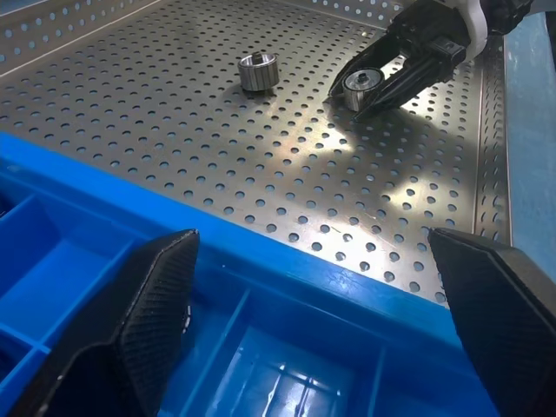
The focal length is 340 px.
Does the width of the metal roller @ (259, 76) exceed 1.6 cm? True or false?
True
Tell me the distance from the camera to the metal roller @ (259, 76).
28.8 cm
